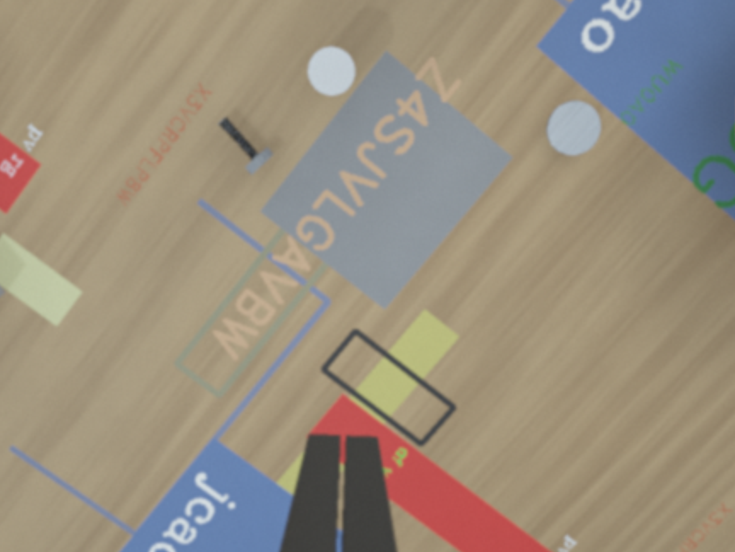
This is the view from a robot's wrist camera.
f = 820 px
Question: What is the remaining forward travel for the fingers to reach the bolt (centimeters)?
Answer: 18.2cm

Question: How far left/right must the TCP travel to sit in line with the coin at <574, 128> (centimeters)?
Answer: right by 8.9cm

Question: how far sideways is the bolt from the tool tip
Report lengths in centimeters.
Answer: left by 4.1cm

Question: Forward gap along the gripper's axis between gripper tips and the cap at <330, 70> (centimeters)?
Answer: 16.2cm

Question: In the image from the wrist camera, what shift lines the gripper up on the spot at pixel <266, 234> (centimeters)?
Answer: left by 3.5cm, then up by 0.9cm

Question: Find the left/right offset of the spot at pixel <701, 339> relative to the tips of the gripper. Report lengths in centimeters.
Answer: right by 14.9cm

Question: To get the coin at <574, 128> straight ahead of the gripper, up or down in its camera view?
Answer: up

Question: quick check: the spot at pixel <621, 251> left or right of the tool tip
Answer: right

